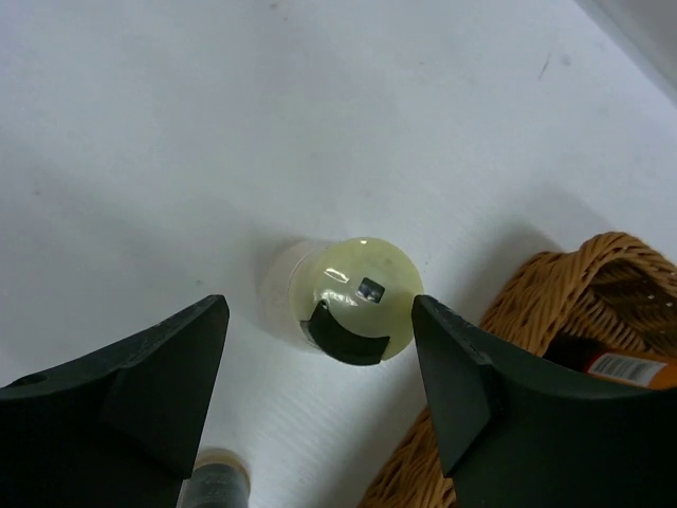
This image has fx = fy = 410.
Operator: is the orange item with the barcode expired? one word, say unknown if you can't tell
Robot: Unknown
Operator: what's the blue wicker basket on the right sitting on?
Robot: basket's brown, on a white surface
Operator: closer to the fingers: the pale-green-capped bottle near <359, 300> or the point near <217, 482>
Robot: the pale-green-capped bottle
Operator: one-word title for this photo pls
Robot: Gripper
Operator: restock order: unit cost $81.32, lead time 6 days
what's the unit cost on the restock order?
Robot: The unit cost is $81.32.
